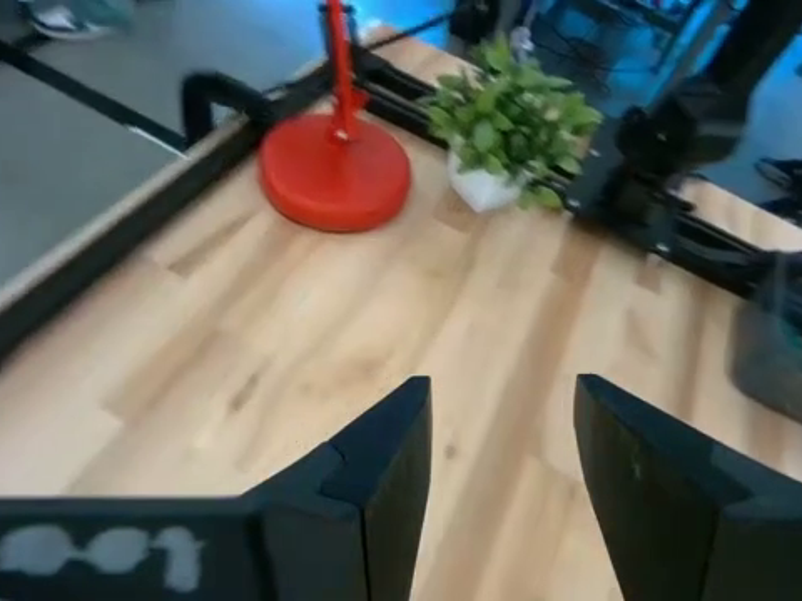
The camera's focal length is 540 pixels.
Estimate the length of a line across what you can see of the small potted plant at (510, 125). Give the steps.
Actual size ~ 14.7 cm
Edges: (463, 198), (544, 73)
Apparent size = sqrt((544 - 463)**2 + (198 - 73)**2) = 149 px
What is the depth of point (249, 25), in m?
2.146
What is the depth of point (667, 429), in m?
0.080
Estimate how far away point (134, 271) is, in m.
0.430
